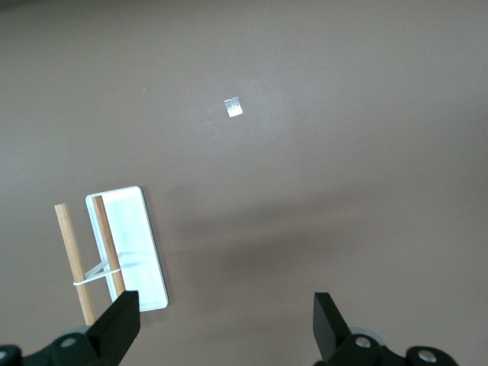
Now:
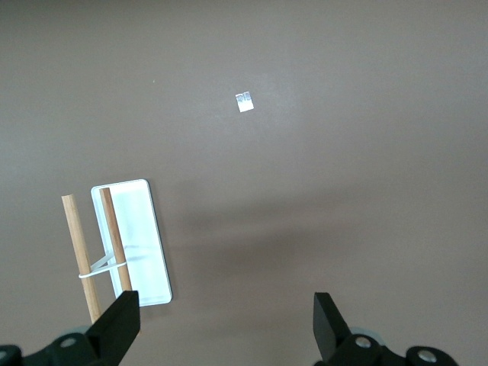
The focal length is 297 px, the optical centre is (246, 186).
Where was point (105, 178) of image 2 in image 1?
[99, 186]
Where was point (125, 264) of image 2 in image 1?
[119, 270]
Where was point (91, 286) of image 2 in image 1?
[86, 293]
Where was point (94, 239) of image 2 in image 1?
[90, 247]
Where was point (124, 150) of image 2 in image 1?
[117, 158]
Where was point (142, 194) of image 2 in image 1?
[135, 201]
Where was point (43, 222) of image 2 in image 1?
[40, 231]
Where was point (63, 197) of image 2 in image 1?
[56, 206]
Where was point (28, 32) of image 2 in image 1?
[20, 46]
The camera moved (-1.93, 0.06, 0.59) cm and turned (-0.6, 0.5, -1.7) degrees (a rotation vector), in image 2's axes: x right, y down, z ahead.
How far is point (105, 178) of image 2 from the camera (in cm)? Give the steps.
Same point in image 1: (99, 186)
Lens distortion: small
With the camera's turn undone = (99, 186) rotated by (0.6, -0.5, 1.7) degrees = (96, 178)
Shift in x = 96 - 105 = -9 px, too small to triangulate
Depth ≈ 53.1 cm
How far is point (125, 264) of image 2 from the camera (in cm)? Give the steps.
Same point in image 1: (119, 270)
Lens distortion: small
With the camera's turn undone = (119, 270) rotated by (0.6, -0.5, 1.7) degrees = (114, 263)
Shift in x = 114 - 125 = -11 px
Pixels from centre = 114 - 246 = -132 px
Depth = (focal length × move right - pixels from centre × move ahead) / shift = (297 × (-1.93) - (-132) × 0.59) / (-11) = (-573.21 - (-77.88)) / (-11) = -495.33 / (-11) = 45.0 cm
